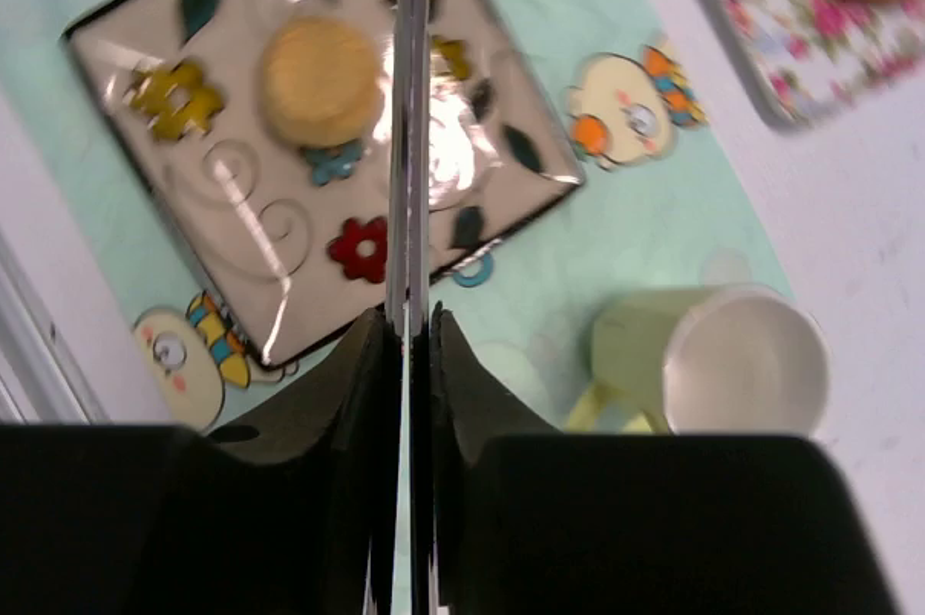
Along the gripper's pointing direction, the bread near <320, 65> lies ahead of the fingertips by 18 centimetres.
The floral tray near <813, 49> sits 37 centimetres from the gripper's fingertips.
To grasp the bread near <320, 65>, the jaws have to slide left.
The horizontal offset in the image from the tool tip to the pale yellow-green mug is 13 centimetres to the right.
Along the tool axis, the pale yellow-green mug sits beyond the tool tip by 5 centimetres.
